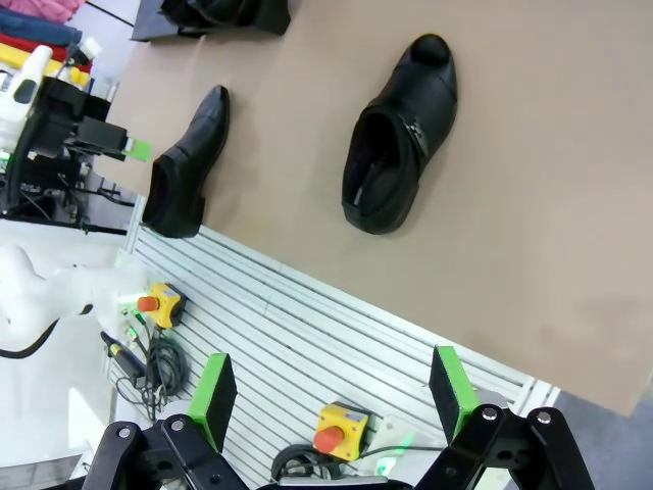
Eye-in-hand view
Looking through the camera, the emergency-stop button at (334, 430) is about 54.0cm away.
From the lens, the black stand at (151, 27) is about 64.9cm away.
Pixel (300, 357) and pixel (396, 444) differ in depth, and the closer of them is pixel (396, 444).
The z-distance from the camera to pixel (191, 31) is 61.0cm.
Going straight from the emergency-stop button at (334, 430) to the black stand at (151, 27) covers 87.9cm.
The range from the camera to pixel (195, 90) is 65.2cm.
